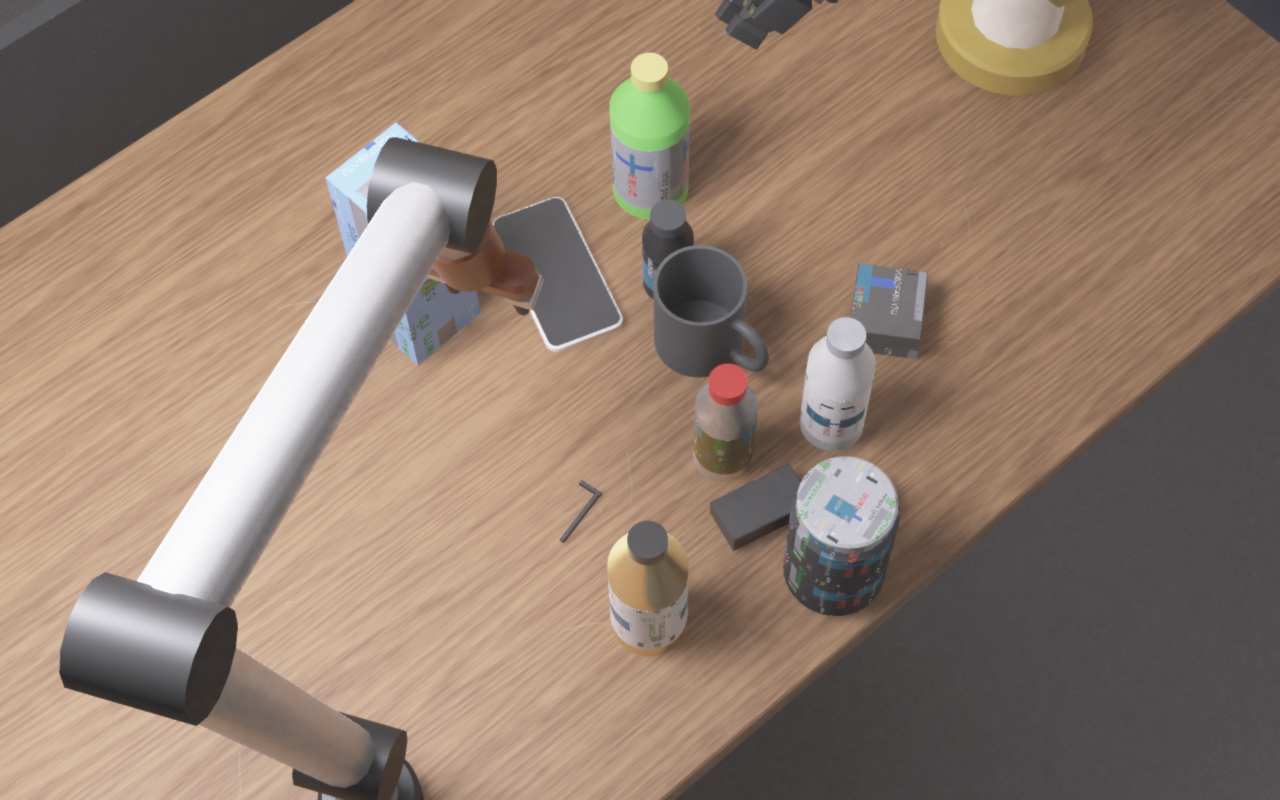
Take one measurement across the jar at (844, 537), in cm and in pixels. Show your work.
True span ~ 7.8 cm
Edge pixels: (789, 523), (891, 549)
Span in pixels = sqrt((891 - 789)**2 + (549 - 523)**2) = 105 px
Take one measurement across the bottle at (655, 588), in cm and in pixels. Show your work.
True span ~ 5.8 cm
Edge pixels: (609, 588), (687, 588)
Span in pixels = 687 - 609 = 78 px
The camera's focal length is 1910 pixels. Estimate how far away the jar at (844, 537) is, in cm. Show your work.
Depth = focal length * true span / span in pixels = 1910 * 7.8 / 105 = 141.9 cm
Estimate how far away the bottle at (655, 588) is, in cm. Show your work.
Depth = focal length * true span / span in pixels = 1910 * 5.8 / 78 = 142.0 cm
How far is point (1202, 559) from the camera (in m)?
2.520
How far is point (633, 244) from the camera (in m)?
1.692
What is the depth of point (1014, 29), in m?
1.722
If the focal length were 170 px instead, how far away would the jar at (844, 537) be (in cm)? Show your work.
Depth = focal length * true span / span in pixels = 170 * 7.8 / 105 = 12.6 cm
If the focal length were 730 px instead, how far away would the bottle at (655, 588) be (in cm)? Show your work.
Depth = focal length * true span / span in pixels = 730 * 5.8 / 78 = 54.3 cm
